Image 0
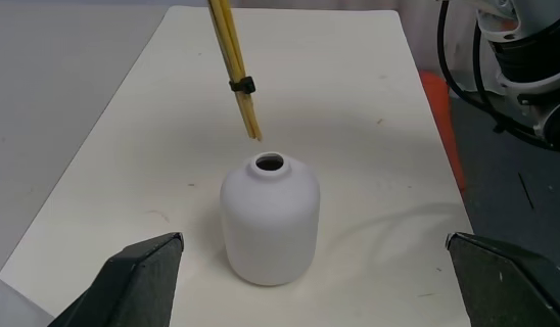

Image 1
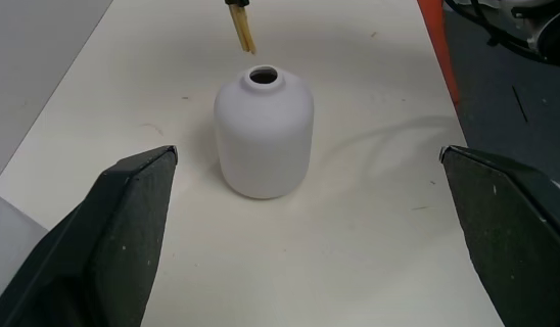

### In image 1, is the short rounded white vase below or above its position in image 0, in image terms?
above

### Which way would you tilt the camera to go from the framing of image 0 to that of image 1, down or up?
down

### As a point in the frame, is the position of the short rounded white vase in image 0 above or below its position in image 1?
below

